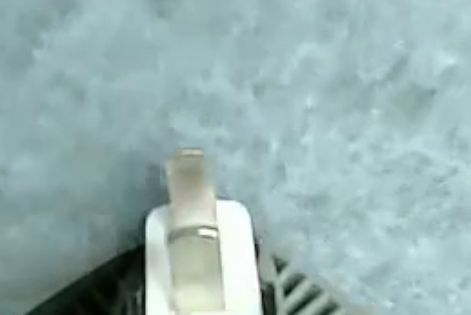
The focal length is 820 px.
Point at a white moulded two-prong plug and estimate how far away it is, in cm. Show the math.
Position in the image: (199, 264)
Endpoints: (146, 292), (259, 292)
Size in pixels = 259 - 146 = 113 px
Physical size ~ 1.5 cm
Depth = focal length * physical size / size in pixels = 820 * 1.5 / 113 = 10.9 cm
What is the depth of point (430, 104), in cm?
10.9
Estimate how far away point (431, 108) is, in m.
0.109
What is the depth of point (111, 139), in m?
0.113
